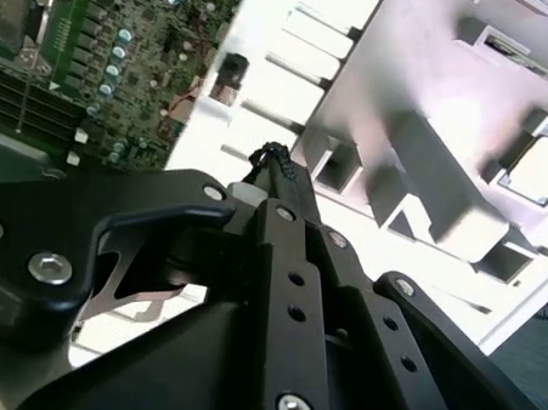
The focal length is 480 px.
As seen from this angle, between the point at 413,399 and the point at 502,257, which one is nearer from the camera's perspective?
the point at 413,399

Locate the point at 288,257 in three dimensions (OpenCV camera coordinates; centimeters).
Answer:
(0.3, 1.1, 10.2)

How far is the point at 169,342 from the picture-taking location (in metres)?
0.07

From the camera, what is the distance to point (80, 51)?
31.6 centimetres

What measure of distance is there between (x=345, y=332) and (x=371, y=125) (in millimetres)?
287

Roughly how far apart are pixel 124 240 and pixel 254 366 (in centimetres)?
4.0

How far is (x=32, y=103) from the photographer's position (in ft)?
1.11

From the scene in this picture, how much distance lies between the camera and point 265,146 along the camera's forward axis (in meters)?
0.17

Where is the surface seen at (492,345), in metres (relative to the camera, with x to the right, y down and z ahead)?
(0.222, 0.143, 0.499)

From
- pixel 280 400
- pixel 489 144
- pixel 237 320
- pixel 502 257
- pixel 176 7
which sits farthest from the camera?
pixel 502 257

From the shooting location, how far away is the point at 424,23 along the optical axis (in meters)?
0.33

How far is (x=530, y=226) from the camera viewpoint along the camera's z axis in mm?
419

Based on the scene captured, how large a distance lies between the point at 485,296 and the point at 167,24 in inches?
14.67

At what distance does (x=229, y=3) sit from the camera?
12.11 inches

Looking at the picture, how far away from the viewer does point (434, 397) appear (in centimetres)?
8.2

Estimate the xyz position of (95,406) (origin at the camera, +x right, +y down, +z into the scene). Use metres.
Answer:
(-0.023, 0.026, 0.060)

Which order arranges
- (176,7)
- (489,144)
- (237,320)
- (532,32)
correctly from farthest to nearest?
(489,144) > (532,32) > (176,7) > (237,320)

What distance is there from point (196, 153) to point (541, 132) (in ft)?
0.92

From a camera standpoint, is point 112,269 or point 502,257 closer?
point 112,269

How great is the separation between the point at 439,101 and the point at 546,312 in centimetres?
129.9

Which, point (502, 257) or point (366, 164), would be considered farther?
point (502, 257)

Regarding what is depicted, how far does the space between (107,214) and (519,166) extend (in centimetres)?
35.5

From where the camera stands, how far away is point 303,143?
378 mm
